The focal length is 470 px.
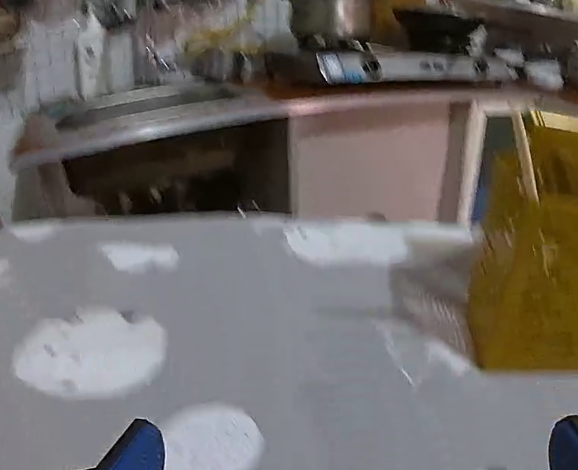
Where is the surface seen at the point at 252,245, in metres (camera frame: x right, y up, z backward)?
(-0.034, -0.009, -0.433)

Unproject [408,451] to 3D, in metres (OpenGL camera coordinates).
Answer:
(0.065, -0.119, -0.235)

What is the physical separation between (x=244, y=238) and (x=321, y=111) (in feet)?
2.342

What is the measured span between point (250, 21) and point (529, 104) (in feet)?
3.086

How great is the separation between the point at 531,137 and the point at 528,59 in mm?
1796

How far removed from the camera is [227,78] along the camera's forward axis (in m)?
1.333

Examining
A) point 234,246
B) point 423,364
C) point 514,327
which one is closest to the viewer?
point 514,327

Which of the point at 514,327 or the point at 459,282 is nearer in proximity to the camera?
the point at 514,327

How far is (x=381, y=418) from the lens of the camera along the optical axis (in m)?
0.257

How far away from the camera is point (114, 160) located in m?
0.967

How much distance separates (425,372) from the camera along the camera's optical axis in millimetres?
289

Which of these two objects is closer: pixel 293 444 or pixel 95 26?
pixel 293 444

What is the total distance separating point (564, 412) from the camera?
0.809 ft

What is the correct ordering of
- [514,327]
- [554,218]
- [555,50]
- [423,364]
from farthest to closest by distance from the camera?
[555,50], [423,364], [514,327], [554,218]

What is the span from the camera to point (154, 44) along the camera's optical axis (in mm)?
1293

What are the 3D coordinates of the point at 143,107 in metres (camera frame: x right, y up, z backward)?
(-0.344, 0.301, -1.043)

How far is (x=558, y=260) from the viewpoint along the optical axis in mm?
242

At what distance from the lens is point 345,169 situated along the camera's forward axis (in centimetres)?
120.3

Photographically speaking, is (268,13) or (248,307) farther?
(268,13)

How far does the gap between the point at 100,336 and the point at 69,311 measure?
0.048 m

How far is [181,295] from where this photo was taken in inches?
14.60

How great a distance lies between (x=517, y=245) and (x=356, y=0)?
1.113 metres

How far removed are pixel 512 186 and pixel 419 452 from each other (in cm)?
16.7
